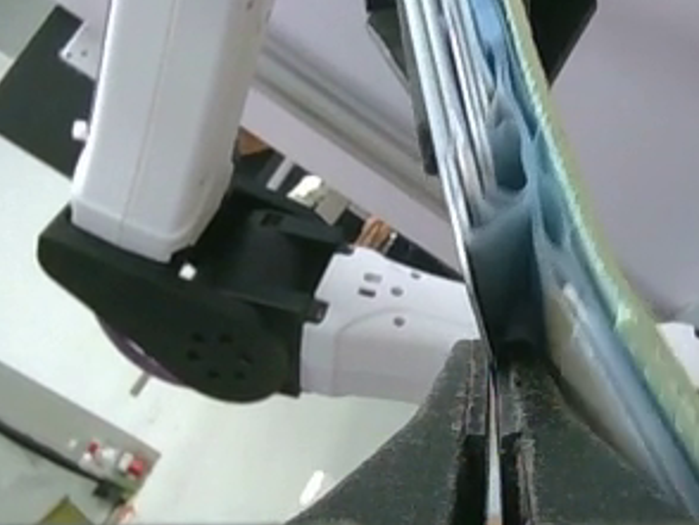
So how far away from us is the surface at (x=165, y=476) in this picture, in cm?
About 282.3cm.
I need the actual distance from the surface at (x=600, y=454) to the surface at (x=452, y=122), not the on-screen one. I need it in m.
About 0.053m.
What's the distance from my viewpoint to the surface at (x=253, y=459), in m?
About 2.915m.
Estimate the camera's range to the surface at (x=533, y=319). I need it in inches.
About 4.8in.
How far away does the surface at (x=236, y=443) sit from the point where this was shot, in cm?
About 292.4cm.
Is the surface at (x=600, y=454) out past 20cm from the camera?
No.
